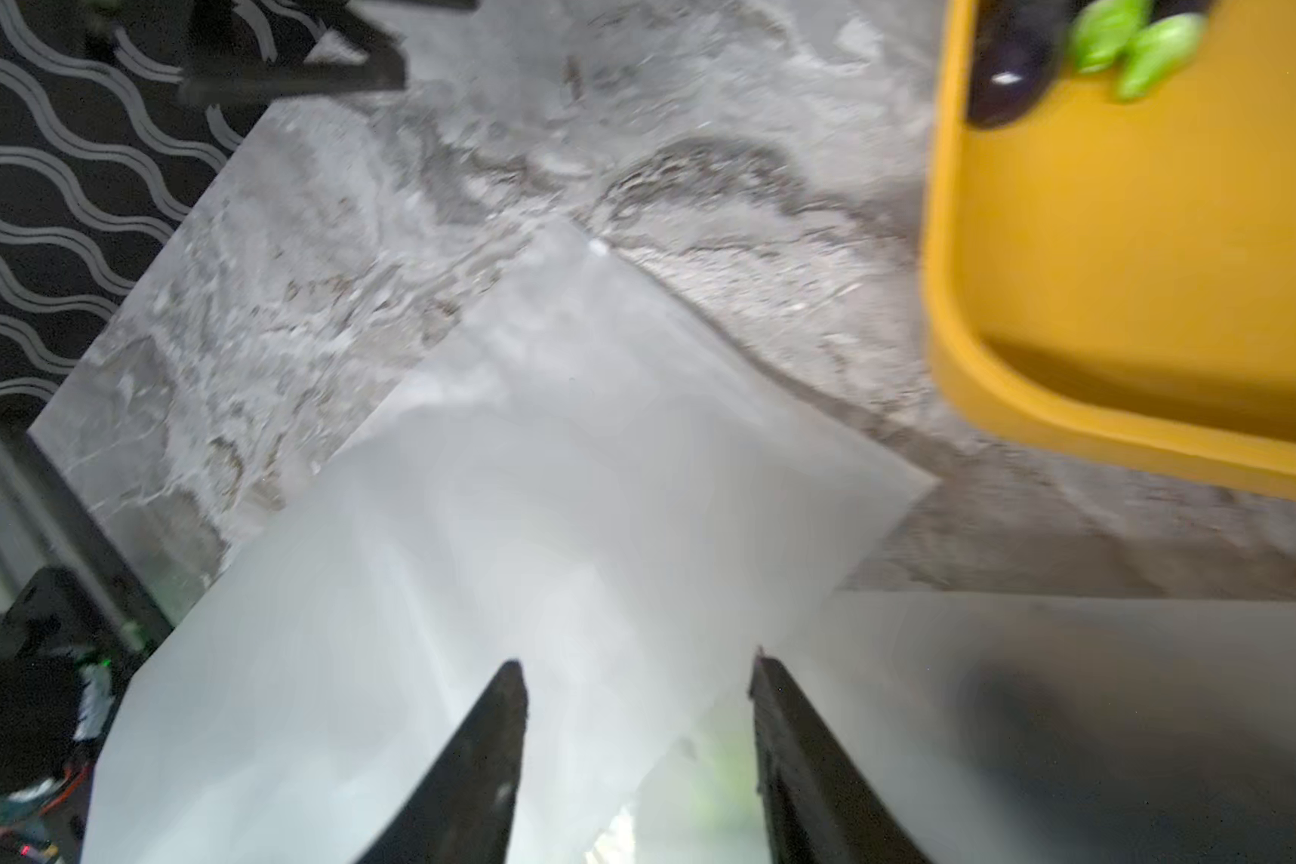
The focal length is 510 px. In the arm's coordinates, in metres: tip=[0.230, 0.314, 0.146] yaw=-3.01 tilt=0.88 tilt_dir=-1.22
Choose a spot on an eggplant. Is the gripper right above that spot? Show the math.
Eggplant: at (1025, 13)
Going straight down, the gripper lands at: (726, 655)
Gap right in the image ≈ 0.155 m
Gap up in the image ≈ 0.256 m
Image right, in the arm's axes = (cos(yaw), sin(yaw)) = (cos(-3.01), sin(-3.01)) = (-0.991, -0.131)
Image up, in the arm's axes = (-sin(yaw), cos(yaw)) = (0.131, -0.991)
Move = gap right × image right + gap up × image up = 0.155 × (-0.991, -0.131) + 0.256 × (0.131, -0.991) = (-0.120, -0.274) m
New position = tip + move = (0.230, 0.314) + (-0.120, -0.274) = (0.110, 0.040) m
Distance to move = √((-0.120)² + (-0.274)²) = 0.299 m
Lined up (within 0.02 m)? 0.299 ≥ 0.02, so no
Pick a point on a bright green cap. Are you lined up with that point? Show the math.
Bright green cap: at (1111, 19)
Going straight down, the gripper lands at: (726, 655)
Gap right in the image ≈ 0.189 m
Gap up in the image ≈ 0.247 m
Image right, in the arm's axes = (cos(yaw), sin(yaw)) = (cos(-3.01), sin(-3.01)) = (-0.991, -0.131)
Image up, in the arm's axes = (-sin(yaw), cos(yaw)) = (0.131, -0.991)
Move = gap right × image right + gap up × image up = 0.189 × (-0.991, -0.131) + 0.247 × (0.131, -0.991) = (-0.155, -0.270) m
New position = tip + move = (0.230, 0.314) + (-0.155, -0.270) = (0.075, 0.044) m
Distance to move = √((-0.155)² + (-0.270)²) = 0.311 m
Lined up (within 0.02 m)? 0.311 ≥ 0.02, so no
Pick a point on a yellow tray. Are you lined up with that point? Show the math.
Yellow tray: at (1156, 252)
Going straight down, the gripper lands at: (726, 655)
Gap right in the image ≈ 0.198 m
Gap up in the image ≈ 0.156 m
Image right, in the arm's axes = (cos(yaw), sin(yaw)) = (cos(-3.01), sin(-3.01)) = (-0.991, -0.131)
Image up, in the arm's axes = (-sin(yaw), cos(yaw)) = (0.131, -0.991)
Move = gap right × image right + gap up × image up = 0.198 × (-0.991, -0.131) + 0.156 × (0.131, -0.991) = (-0.176, -0.181) m
New position = tip + move = (0.230, 0.314) + (-0.176, -0.181) = (0.054, 0.133) m
Distance to move = √((-0.176)² + (-0.181)²) = 0.252 m
Lined up (within 0.02 m)? 0.252 ≥ 0.02, so no
